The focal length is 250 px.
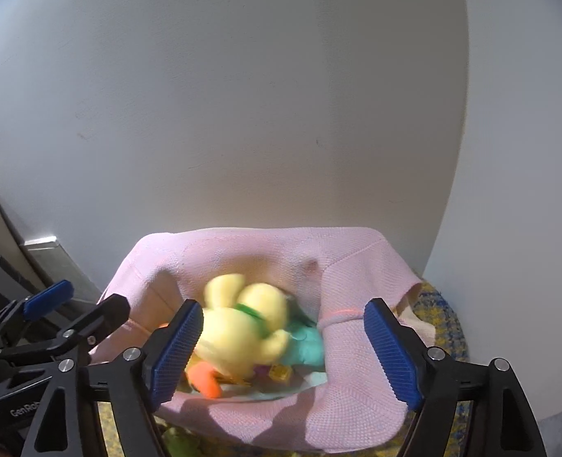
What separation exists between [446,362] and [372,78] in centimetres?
33.0

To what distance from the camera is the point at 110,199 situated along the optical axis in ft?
1.228

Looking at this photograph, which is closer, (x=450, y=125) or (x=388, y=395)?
(x=388, y=395)

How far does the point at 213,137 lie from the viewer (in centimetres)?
32.4

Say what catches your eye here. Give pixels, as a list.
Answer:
- green toy (185, 450)

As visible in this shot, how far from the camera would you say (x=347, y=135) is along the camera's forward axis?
1.088 ft

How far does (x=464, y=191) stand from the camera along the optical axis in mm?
280

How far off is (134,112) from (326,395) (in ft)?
1.290

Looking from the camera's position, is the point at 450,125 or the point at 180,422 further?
the point at 450,125

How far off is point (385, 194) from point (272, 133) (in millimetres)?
214

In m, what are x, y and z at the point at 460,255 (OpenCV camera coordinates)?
(0.262, 0.038, 0.298)

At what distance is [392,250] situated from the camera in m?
0.222

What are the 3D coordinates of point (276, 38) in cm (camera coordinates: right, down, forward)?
(-0.5, -22.7, 23.9)

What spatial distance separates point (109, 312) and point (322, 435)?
15.7 centimetres

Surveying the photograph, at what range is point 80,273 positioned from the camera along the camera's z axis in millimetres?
498

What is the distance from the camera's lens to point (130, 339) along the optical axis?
0.722ft

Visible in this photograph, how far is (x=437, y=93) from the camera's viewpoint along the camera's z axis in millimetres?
265

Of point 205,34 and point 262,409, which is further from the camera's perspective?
point 205,34
